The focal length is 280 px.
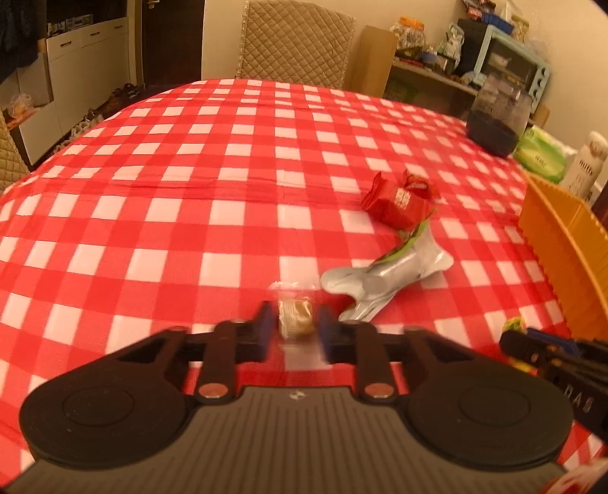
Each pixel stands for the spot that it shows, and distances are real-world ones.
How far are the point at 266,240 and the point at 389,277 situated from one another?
0.306 feet

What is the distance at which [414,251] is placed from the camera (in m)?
0.188

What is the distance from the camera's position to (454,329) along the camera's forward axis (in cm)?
17.9

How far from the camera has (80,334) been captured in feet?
0.444

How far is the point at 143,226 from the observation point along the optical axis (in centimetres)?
20.3

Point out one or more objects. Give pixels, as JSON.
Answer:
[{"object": "clear-wrapped tan sweet", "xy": [295, 318]}]

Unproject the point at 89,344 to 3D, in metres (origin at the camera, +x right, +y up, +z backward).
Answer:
(-0.128, -0.065, -0.133)

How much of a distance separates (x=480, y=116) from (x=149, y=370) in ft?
2.044

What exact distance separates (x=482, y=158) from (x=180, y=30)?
293.0cm

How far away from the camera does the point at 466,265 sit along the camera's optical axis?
226 mm

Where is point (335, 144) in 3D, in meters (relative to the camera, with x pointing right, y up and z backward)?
(0.050, 0.120, -0.340)

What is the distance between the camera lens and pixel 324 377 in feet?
0.487

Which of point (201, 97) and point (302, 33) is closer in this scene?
point (201, 97)

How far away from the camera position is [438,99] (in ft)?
3.991

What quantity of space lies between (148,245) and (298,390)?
0.571 ft

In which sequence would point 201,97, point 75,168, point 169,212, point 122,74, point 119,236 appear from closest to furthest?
point 119,236, point 169,212, point 75,168, point 201,97, point 122,74

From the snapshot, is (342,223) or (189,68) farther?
(189,68)

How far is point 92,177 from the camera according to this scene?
0.233 m
